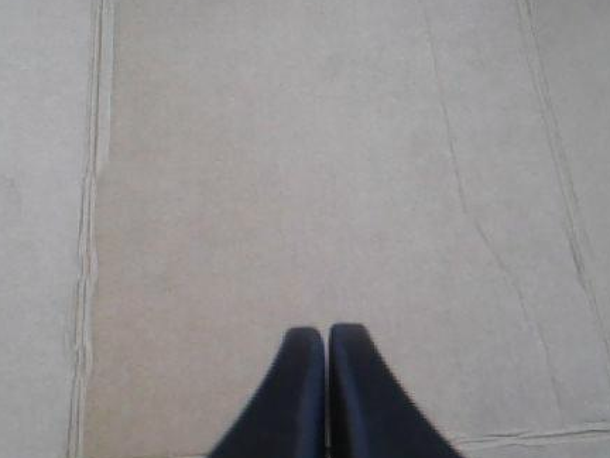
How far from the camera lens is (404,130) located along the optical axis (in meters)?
0.272

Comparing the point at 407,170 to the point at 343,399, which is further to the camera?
the point at 407,170

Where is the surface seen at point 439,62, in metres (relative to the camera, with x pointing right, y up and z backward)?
(0.055, 0.068, -0.283)

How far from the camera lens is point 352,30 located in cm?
29.3

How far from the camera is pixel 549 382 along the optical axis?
23.1 cm

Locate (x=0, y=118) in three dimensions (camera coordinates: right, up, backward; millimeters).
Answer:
(-125, 46, -289)

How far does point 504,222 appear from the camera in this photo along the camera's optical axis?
25.3 cm

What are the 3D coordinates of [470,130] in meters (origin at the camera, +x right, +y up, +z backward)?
(0.065, 0.038, -0.269)

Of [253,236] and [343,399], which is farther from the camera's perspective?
[253,236]

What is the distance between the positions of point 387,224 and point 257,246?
4.9 centimetres

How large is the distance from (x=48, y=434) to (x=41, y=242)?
0.230 ft

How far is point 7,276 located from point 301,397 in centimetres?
20.1

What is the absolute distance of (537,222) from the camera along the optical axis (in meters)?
0.252

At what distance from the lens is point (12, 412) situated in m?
0.242

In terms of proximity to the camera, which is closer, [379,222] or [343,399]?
[343,399]

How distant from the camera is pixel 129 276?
0.258 metres

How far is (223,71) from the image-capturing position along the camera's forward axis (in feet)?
0.952

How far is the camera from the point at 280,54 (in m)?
0.291

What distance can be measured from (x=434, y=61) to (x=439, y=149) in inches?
1.63

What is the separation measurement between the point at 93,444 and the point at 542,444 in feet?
0.474

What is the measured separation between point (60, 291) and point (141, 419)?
0.186 ft
